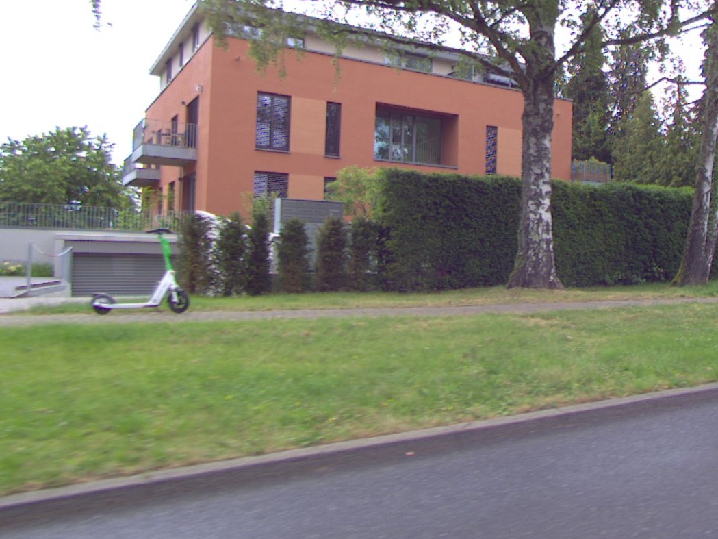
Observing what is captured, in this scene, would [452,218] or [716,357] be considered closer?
[716,357]

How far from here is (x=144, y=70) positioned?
39.8 meters

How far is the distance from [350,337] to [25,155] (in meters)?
51.2

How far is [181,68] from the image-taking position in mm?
30387

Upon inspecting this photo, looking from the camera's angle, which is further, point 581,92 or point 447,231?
point 581,92

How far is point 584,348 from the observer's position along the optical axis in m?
6.90

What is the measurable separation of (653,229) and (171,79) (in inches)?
927

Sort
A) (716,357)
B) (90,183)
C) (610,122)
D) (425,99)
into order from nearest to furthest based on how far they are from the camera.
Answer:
(716,357), (425,99), (610,122), (90,183)

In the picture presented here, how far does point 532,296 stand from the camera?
11.6m

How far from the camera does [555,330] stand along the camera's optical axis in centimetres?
769

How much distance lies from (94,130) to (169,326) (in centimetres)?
4792

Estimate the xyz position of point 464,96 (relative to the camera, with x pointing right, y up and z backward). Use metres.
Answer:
(4.86, 7.65, -30.45)

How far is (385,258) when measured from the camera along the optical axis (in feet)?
49.1

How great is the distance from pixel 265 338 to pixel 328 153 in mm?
21320

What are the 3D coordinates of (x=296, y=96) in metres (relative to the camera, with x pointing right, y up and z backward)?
(-2.49, 6.66, -27.24)

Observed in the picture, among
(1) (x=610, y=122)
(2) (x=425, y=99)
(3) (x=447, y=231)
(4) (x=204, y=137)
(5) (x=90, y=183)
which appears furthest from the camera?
(5) (x=90, y=183)

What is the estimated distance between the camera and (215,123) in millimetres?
26071

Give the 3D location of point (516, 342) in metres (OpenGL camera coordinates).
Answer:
(1.71, -0.76, -7.19)

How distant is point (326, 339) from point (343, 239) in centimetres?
790

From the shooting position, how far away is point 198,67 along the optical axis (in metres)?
27.0

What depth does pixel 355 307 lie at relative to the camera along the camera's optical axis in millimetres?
9451

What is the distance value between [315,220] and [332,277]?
334 centimetres

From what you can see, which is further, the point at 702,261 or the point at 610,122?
the point at 610,122
